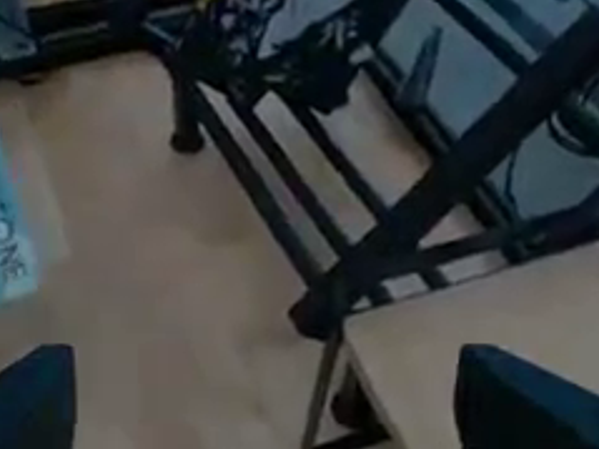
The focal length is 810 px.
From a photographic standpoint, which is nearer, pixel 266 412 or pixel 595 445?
pixel 595 445

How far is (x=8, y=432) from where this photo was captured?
7.3cm

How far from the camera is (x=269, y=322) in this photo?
57.2cm

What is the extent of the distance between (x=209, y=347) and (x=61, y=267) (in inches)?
5.15

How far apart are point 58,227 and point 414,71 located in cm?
33.8

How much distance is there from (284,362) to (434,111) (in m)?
0.28

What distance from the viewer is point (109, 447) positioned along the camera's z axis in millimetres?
495

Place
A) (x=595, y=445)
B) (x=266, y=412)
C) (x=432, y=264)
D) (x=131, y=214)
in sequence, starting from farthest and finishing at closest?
(x=131, y=214) > (x=266, y=412) > (x=432, y=264) > (x=595, y=445)

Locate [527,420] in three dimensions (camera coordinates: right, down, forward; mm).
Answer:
(23, 20, 87)

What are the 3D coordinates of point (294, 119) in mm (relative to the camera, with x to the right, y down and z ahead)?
(-7, -91, 710)

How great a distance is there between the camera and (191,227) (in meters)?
0.62

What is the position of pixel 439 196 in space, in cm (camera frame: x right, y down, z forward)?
(6.3, -1.3, 39.0)

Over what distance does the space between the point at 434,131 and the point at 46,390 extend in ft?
2.09

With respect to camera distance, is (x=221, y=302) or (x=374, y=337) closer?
(x=374, y=337)

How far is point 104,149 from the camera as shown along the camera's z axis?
2.210 ft

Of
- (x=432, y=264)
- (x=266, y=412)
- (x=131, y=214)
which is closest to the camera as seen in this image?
(x=432, y=264)

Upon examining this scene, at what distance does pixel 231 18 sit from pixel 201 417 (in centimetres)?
27.2

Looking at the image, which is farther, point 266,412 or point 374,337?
point 266,412

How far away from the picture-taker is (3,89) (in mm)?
715

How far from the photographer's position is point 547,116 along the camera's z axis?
15.17 inches

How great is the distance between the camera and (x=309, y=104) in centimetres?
63.8

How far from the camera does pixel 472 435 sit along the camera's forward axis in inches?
3.91

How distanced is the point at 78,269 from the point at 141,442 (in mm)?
150
